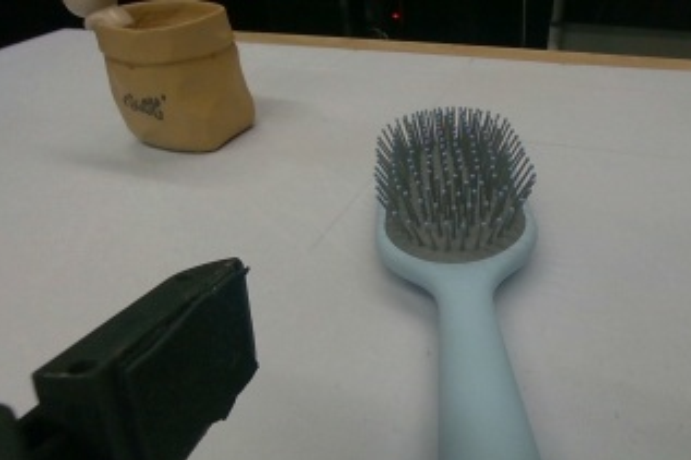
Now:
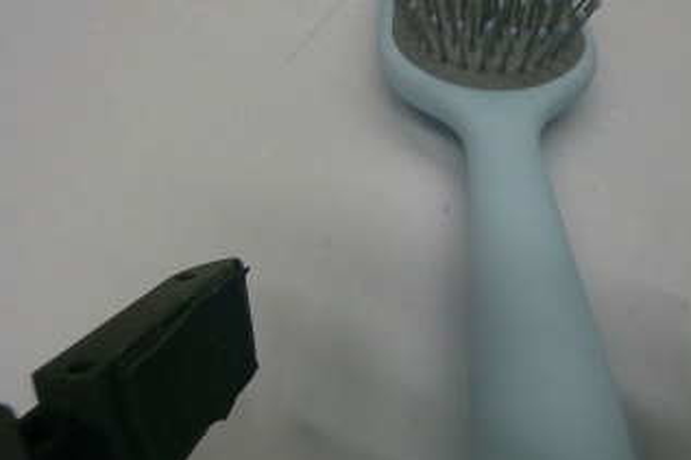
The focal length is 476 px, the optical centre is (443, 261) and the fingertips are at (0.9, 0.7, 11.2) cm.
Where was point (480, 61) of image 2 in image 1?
[446, 243]
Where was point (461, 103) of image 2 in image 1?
[433, 273]
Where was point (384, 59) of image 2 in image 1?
[379, 246]
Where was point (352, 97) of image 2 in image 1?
[357, 273]
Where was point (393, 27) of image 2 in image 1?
[385, 222]
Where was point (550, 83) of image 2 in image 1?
[499, 254]
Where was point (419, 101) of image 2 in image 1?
[404, 273]
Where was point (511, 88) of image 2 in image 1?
[469, 260]
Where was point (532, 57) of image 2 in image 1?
[484, 237]
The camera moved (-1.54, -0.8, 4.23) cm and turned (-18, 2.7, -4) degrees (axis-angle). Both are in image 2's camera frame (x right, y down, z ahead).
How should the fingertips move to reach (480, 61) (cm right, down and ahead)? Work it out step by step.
In image 1: (446, 243)
Lens distortion: small
Corrected for the turn = (446, 243) rotated by (18, -2.7, 4) degrees = (430, 86)
Disparity in x = 430 − 480 = -50 px
Pixels from centre = 430 − 443 = -13 px
Depth = (focal length × move right − pixels from centre × move ahead) / disparity = (476 × (-1.54) − (-13) × 4.23) / (-50) = (-733.04 − (-54.99)) / (-50) = -678.05 / (-50) = 13.6 cm
Right of the camera = (x − centre x) × depth / focal length = (480 − 443) × 13.6 / 476 = 1.1 cm
Down from the camera = (y − centre y) × depth / focal length = (61 − 261) × 13.6 / 476 = -5.7 cm
From the fingertips = (right, down, depth) − fingertips = (1.1, -5.7, 13.6) − (0.9, 0.7, 11.2) = (0.2, -6.4, 2.4) cm
Between the fingers? no
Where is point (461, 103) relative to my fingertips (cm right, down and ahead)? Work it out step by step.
In image 1: (433, 273)
Lens distortion: small
Corrected for the turn = (433, 273) rotated by (18, -2.7, 4) degrees = (414, 118)
Disparity in x = 414 − 461 = -47 px
Pixels from centre = 414 − 443 = -29 px
Depth = (focal length × move right − pixels from centre × move ahead) / disparity = (476 × (-1.54) − (-29) × 4.23) / (-47) = (-733.04 − (-122.67)) / (-47) = -610.37 / (-47) = 13.0 cm
Right of the camera = (x − centre x) × depth / focal length = (461 − 443) × 13.0 / 476 = 0.5 cm
Down from the camera = (y − centre y) × depth / focal length = (103 − 261) × 13.0 / 476 = -4.3 cm
From the fingertips = (right, down, depth) − fingertips = (0.5, -4.3, 13.0) − (0.9, 0.7, 11.2) = (-0.4, -5.0, 1.8) cm
Between the fingers? no
